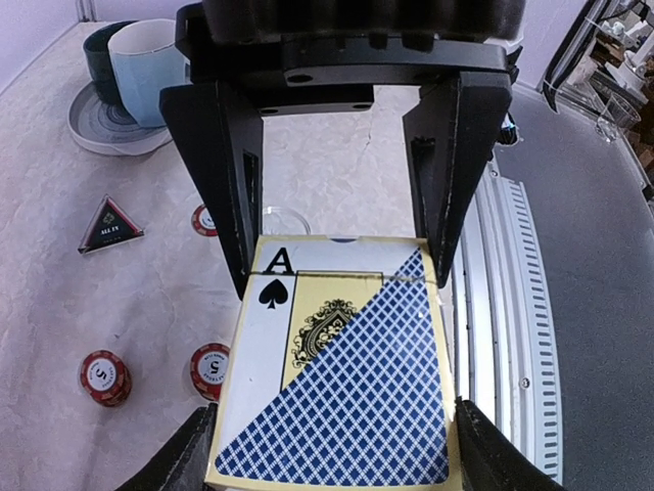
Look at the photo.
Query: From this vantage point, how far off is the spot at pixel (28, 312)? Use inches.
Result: 9.9
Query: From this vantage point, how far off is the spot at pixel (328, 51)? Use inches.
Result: 3.6
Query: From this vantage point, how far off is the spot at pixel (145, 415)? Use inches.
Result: 9.3
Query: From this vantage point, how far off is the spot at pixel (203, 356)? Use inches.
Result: 10.2
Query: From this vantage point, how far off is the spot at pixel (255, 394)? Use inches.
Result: 3.5
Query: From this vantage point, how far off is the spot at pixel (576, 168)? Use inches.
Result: 20.4
